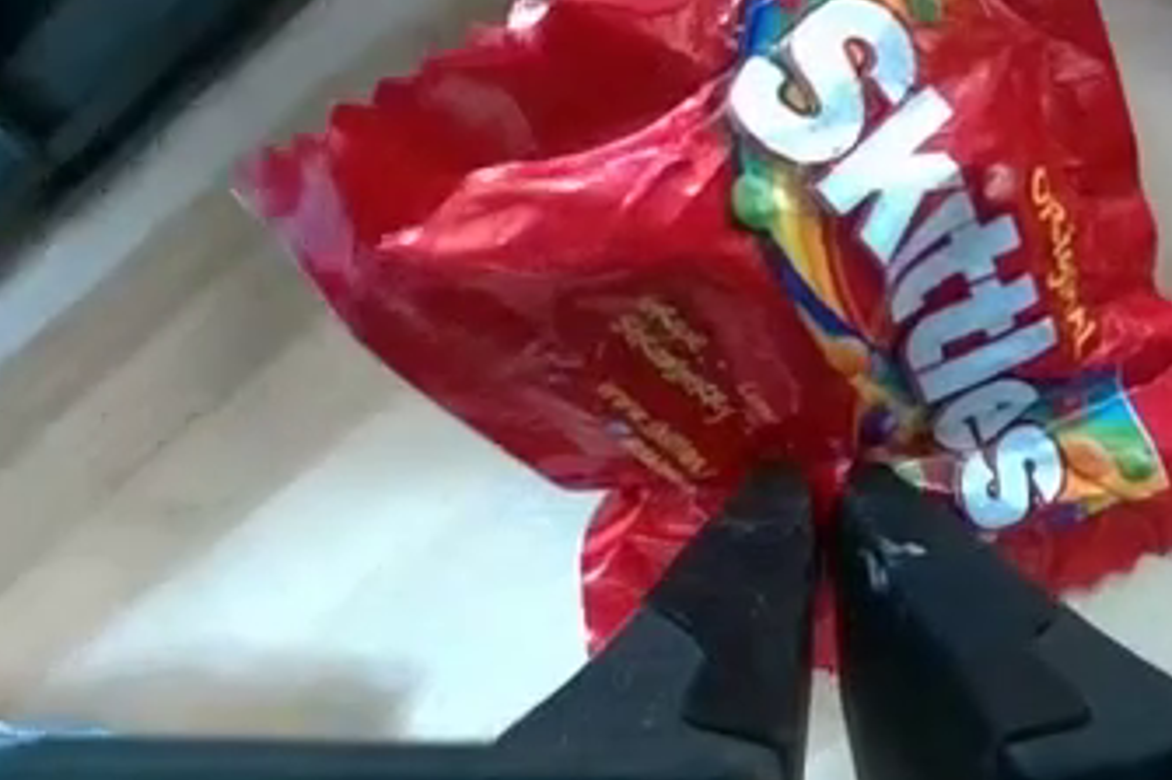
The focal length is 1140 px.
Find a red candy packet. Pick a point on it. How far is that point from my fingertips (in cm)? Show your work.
Where the fingertips would meet: pixel (830, 523), depth ≈ 11.0 cm
Red candy packet: pixel (788, 211), depth ≈ 8.8 cm
Ahead = object depth − fingertip depth = 8.8 − 11.0 = -2.2 cm
Right of the fingertips ≈ -0.5 cm
Down from the fingertips ≈ -2.8 cm
Straight-line distance = √(ahead² + right² + down²) = √((-2.2)² + (-0.5)² + (-2.8)²) = 3.6 cm
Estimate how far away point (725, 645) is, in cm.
6.8
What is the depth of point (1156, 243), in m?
0.109
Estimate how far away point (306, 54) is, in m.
0.114
